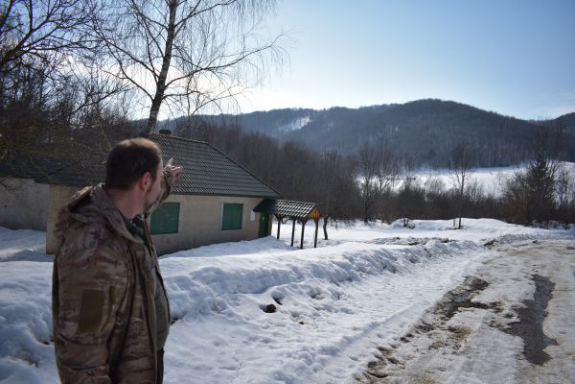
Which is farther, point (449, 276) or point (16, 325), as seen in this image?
point (449, 276)

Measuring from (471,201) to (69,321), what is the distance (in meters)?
64.6

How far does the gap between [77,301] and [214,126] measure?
268 inches

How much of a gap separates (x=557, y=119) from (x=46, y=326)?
60662 mm

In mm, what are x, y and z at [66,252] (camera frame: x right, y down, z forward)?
(-1044, 288, 1696)

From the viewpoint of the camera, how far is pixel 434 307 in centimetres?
741

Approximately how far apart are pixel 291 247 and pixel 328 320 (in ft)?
43.7

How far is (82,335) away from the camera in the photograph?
1.65m

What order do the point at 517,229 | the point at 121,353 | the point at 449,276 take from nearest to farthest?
the point at 121,353 → the point at 449,276 → the point at 517,229

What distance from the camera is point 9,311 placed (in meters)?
3.92

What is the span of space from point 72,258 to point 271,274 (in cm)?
578

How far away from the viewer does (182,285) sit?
18.7 ft

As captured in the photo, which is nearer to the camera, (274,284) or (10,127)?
(10,127)

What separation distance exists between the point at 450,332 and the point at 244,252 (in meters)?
10.7

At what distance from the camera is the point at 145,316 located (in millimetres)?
1921

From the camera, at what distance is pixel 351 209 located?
4822 cm

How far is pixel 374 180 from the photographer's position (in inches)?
2213

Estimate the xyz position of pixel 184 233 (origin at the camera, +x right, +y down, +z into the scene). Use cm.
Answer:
(-448, 181, 1561)

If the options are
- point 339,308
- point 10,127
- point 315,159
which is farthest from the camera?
point 315,159

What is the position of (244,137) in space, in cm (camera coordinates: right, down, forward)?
(-766, -972, 6444)

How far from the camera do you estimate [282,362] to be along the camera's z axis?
4.40 meters

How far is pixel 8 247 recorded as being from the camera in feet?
47.0

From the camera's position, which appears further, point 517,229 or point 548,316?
point 517,229
